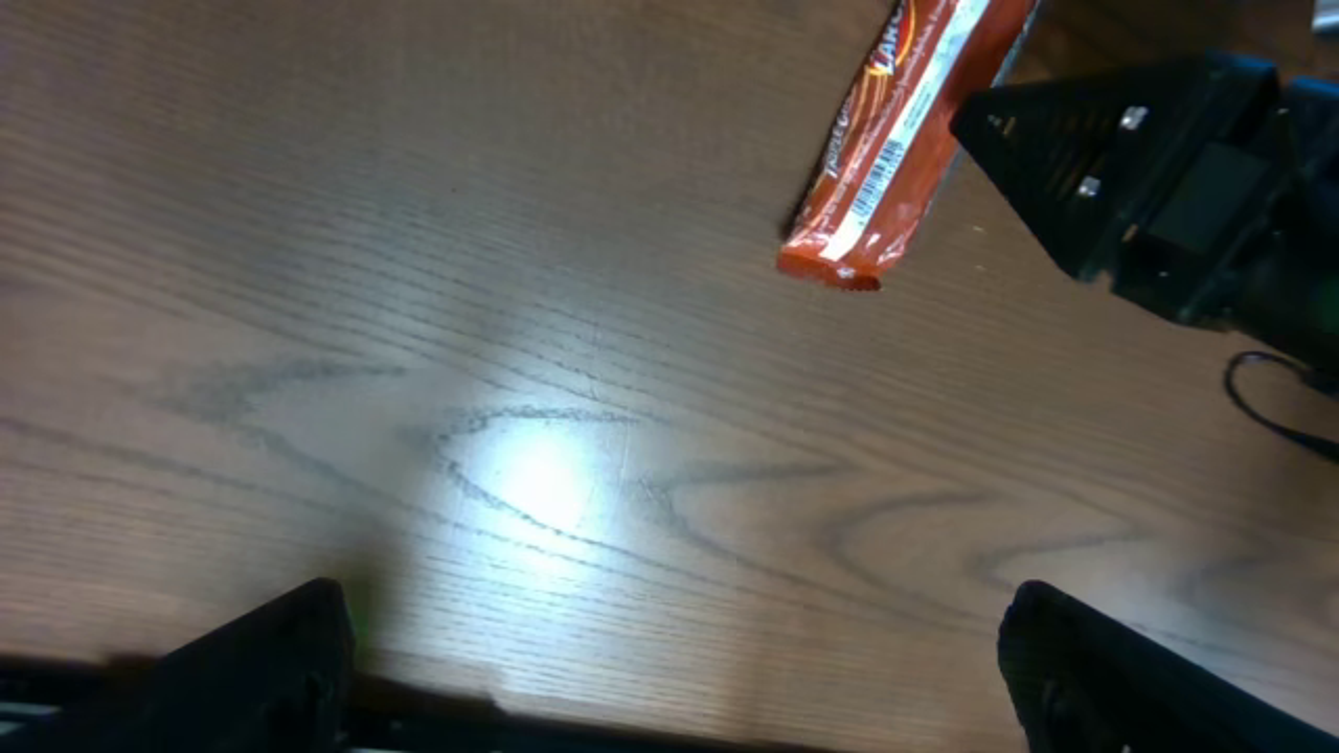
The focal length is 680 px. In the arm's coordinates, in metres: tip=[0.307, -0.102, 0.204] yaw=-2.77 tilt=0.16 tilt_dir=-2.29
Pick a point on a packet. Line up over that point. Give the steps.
Packet: pixel (946, 42)
Where the gripper would land: (600, 271)
Offset right in the picture ≈ 0.129 m
Offset up in the picture ≈ 0.090 m
Picture right, in the arm's axes = (cos(yaw), sin(yaw)) = (cos(-2.77), sin(-2.77)) = (-0.932, -0.363)
Picture up, in the arm's axes = (-sin(yaw), cos(yaw)) = (0.363, -0.932)
Move = offset right × picture right + offset up × picture up = 0.129 × (-0.932, -0.363) + 0.090 × (0.363, -0.932) = (-0.088, -0.131) m
Goal = tip + move = (0.307, -0.102) + (-0.088, -0.131) = (0.219, -0.233) m
Length of the move = √((-0.088)² + (-0.131)²) = 0.158 m
Lined up before moving (within 0.02 m)? 0.158 ≥ 0.02, so no
